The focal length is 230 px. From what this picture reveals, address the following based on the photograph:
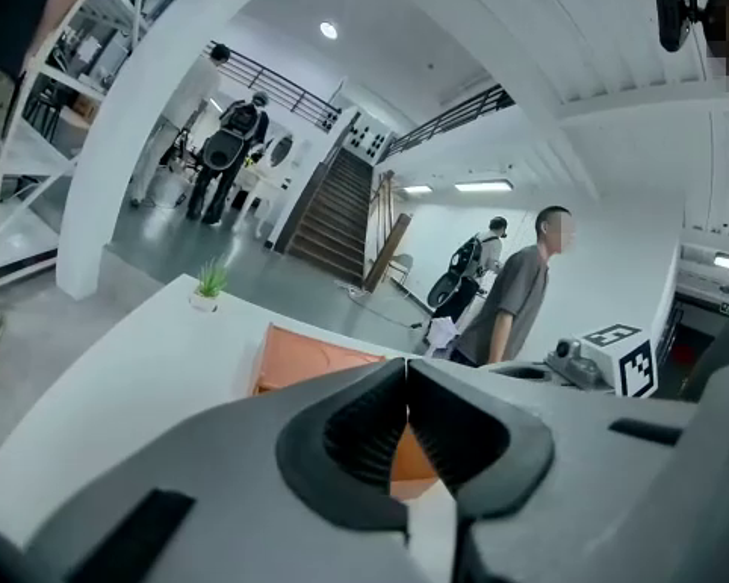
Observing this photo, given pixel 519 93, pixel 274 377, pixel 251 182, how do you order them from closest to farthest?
pixel 274 377 < pixel 519 93 < pixel 251 182

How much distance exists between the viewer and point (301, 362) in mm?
362

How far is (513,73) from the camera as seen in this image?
3.204ft

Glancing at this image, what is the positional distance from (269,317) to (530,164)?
131.02 inches

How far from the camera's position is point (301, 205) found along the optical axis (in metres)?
2.88

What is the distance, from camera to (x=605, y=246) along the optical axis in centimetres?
162.1

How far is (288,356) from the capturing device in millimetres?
357

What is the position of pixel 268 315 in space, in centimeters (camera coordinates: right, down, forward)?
(-24.3, 6.5, 57.7)

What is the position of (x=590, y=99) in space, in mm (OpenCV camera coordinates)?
(1714, -1425, 832)

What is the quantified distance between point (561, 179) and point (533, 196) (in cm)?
55.1

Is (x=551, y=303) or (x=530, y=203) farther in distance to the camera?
(x=530, y=203)

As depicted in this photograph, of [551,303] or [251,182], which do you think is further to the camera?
[251,182]

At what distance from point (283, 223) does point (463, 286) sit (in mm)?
2329

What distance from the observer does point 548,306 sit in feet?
7.08

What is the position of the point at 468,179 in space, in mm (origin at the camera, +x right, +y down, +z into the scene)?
(1911, -2066, 3619)

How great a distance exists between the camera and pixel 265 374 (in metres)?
0.30

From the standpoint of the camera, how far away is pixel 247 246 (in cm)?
259.4

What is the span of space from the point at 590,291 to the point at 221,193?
4250mm

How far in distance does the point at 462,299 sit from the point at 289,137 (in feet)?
10.99

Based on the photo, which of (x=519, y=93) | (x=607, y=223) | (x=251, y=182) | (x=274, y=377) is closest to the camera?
(x=274, y=377)

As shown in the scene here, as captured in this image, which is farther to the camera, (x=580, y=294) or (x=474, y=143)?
(x=474, y=143)

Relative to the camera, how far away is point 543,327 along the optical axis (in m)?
2.16

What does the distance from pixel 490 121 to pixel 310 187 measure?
8.022 ft
